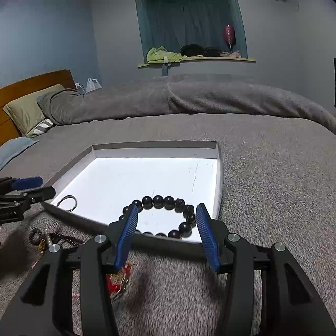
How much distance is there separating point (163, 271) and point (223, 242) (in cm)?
8.9

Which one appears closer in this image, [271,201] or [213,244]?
[213,244]

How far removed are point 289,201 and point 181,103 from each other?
53.0cm

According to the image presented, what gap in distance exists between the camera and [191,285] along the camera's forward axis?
114 millimetres

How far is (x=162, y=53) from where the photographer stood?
70.80 inches

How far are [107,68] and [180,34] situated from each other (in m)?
1.321

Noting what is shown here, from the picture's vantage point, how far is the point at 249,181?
21.7cm

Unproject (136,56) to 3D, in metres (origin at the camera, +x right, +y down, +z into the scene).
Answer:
(-0.450, -1.595, 1.848)

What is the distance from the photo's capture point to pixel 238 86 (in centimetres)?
53.4

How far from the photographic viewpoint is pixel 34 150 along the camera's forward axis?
58.7cm

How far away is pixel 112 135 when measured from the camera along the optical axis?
1.700 ft

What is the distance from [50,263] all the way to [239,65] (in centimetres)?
231.9

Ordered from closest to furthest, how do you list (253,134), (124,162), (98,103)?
(124,162), (253,134), (98,103)

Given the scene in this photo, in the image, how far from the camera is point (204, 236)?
9.1 cm

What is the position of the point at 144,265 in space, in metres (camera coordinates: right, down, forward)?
(-0.024, 0.099, 0.139)

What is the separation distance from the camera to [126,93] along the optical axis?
0.754m

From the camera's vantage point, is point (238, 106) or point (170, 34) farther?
point (170, 34)

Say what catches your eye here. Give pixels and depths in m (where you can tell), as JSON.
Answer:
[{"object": "dark round-bead bracelet", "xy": [160, 217]}, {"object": "olive pillow", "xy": [28, 108]}, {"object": "rumpled grey duvet", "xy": [193, 98], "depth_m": 0.576}]
